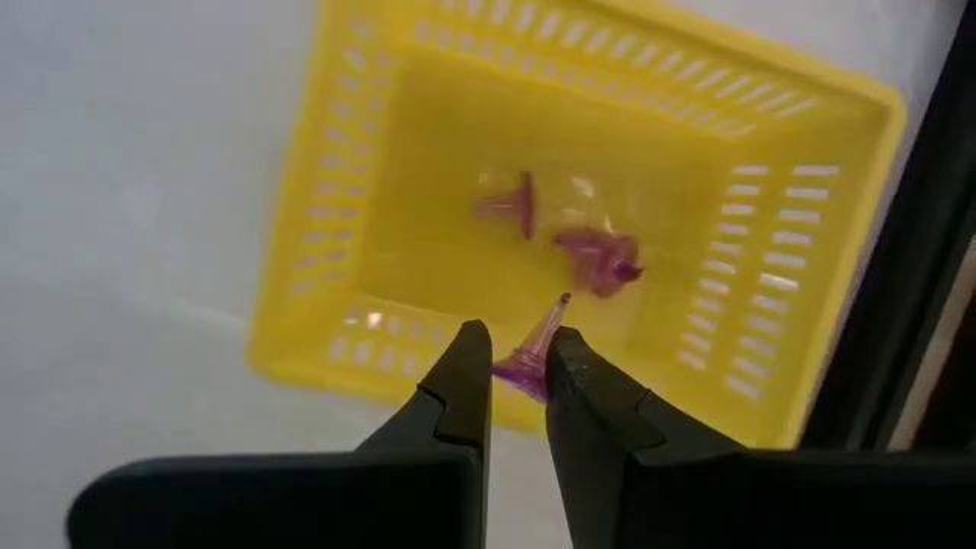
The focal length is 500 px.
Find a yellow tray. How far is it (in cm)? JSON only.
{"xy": [325, 229], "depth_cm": 14.3}
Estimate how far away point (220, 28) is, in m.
0.164
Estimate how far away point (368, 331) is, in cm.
15.7
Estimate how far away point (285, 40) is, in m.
0.166
